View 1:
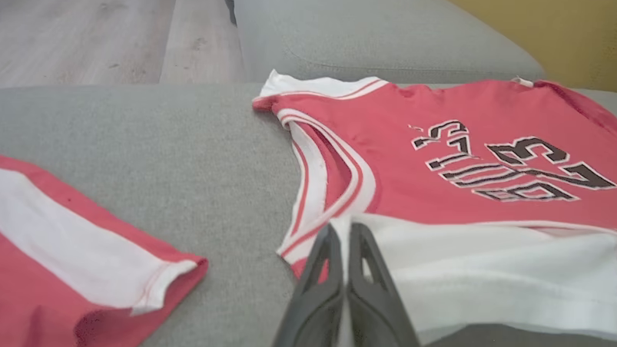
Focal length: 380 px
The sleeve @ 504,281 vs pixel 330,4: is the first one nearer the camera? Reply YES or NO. YES
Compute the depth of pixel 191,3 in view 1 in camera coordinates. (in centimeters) 192.7
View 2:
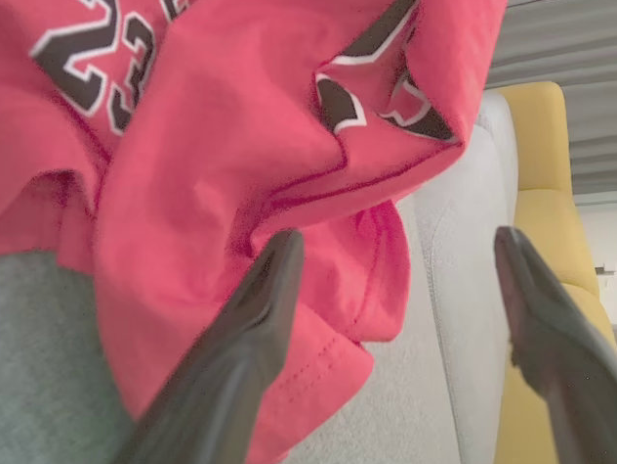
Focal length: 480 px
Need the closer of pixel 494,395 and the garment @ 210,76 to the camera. garment @ 210,76
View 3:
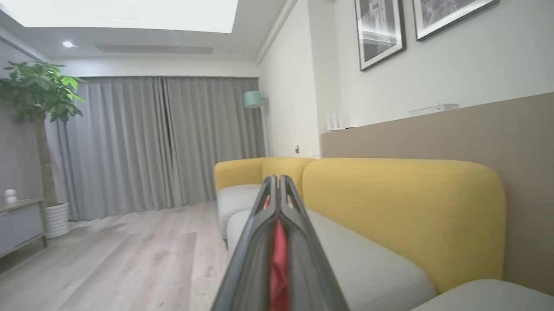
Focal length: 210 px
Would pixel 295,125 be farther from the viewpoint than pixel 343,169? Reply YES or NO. YES
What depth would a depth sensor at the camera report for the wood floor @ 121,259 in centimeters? 163.9
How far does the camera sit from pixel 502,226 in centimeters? 70.4
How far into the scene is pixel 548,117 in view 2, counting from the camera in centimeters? 249.2
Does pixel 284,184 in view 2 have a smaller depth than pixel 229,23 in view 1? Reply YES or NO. YES
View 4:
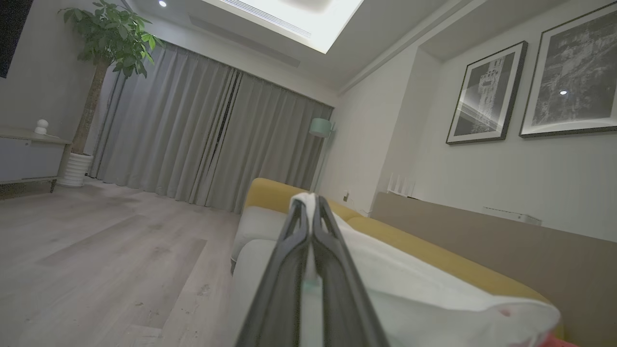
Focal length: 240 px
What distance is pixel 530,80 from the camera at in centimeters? 126.0
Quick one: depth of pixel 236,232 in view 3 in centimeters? 119.1
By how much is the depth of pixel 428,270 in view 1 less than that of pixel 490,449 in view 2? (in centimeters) 70.3
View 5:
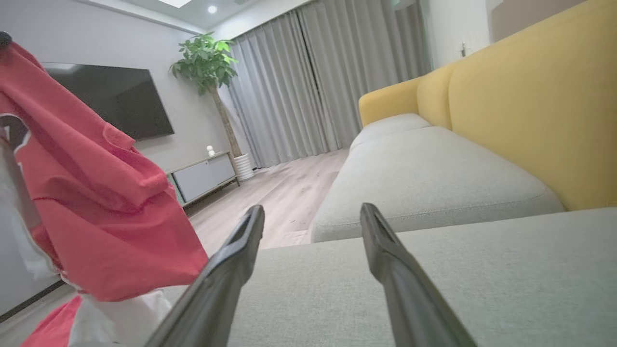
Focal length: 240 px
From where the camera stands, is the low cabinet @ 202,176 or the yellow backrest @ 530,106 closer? yellow backrest
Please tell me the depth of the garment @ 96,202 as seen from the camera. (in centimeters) 20.8
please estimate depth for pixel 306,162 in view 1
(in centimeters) 29.8
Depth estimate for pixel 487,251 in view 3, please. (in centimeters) 67.7
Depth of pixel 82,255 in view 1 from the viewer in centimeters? 21.8
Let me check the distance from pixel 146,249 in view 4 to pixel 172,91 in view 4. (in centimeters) 243.1
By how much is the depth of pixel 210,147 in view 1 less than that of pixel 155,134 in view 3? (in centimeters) 286.7
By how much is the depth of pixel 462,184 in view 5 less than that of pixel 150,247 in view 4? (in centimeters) 109.5
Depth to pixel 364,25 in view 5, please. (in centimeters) 304.6
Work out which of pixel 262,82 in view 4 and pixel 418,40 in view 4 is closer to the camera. pixel 418,40 in view 4
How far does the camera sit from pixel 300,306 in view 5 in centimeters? 29.6
